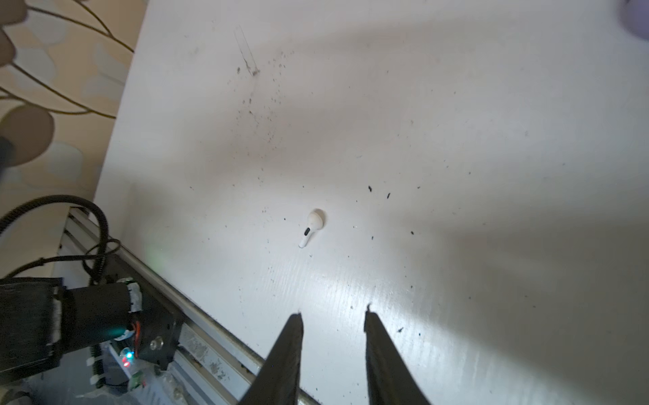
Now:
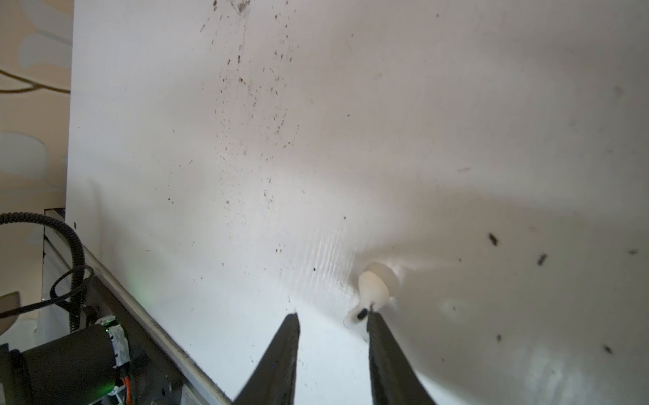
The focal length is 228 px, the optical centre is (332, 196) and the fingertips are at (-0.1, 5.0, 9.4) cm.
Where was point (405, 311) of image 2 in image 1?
[330, 233]
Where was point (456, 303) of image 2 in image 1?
[355, 224]
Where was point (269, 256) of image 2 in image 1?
[258, 216]
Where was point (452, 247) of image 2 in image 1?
[353, 195]
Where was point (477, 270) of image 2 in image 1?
[363, 205]
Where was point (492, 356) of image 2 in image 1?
[369, 248]
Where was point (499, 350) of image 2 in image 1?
[372, 244]
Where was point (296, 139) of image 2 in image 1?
[280, 145]
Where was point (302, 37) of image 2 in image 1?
[287, 92]
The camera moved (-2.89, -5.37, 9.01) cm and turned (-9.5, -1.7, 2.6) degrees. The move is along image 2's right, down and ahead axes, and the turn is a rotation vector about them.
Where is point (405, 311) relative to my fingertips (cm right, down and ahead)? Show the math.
In image 1: (330, 233)
Lens distortion: small
With the camera's turn undone = (330, 233) rotated by (9.5, 1.7, -2.6) degrees = (338, 195)
Disparity in y = 195 - 311 = -116 px
Pixels from centre = 195 - 196 = -1 px
Depth = (focal length × move down - pixels from centre × move ahead) / disparity = (228 × (-5.37) - (-1) × 9.01) / (-116) = (-1224.36 - (-9.01)) / (-116) = -1215.35 / (-116) = 10.5 cm
Right of the camera ≈ 3.3 cm
Down from the camera ≈ 5.0 cm
Offset = (right, down, depth) - fingertips = (3.3, 5.0, 10.5) - (-0.1, 5.0, 9.4) = (3.4, 0.0, 1.1) cm
Is that point where the fingertips would close? maybe
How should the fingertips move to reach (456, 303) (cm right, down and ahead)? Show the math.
In image 1: (355, 224)
Lens distortion: small
With the camera's turn undone = (355, 224) rotated by (9.5, 1.7, -2.6) degrees = (362, 185)
Disparity in y = 185 - 303 = -118 px
Pixels from centre = 185 - 196 = -11 px
Depth = (focal length × move down - pixels from centre × move ahead) / disparity = (228 × (-5.37) - (-11) × 9.01) / (-118) = (-1224.36 - (-99.11)) / (-118) = -1125.25 / (-118) = 9.5 cm
Right of the camera ≈ 5.2 cm
Down from the camera ≈ 4.2 cm
Offset = (right, down, depth) - fingertips = (5.2, 4.2, 9.5) - (-0.1, 5.0, 9.4) = (5.3, -0.8, 0.1) cm
Is that point where the fingertips would close? no
